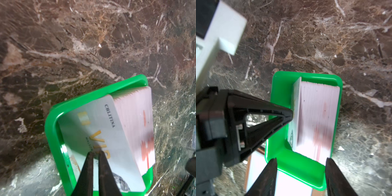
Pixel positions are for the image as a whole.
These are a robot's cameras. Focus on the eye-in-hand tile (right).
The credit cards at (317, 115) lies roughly 53 millimeters from the fingertips.
